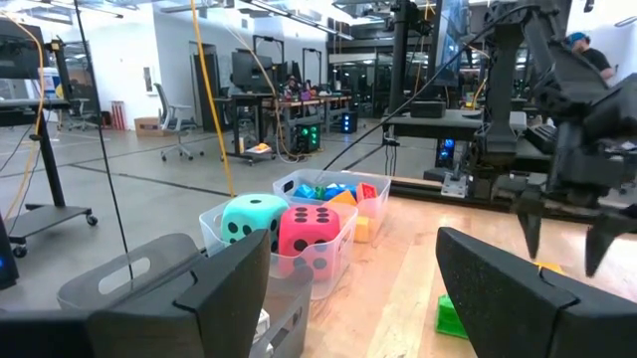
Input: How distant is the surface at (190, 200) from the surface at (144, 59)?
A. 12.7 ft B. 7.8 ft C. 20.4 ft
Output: A
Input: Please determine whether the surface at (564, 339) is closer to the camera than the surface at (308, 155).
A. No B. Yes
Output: B
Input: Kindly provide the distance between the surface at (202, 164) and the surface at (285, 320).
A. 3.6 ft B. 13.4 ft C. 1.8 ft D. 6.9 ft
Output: B
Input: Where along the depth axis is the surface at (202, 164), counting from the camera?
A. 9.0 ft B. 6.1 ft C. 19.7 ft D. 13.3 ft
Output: D
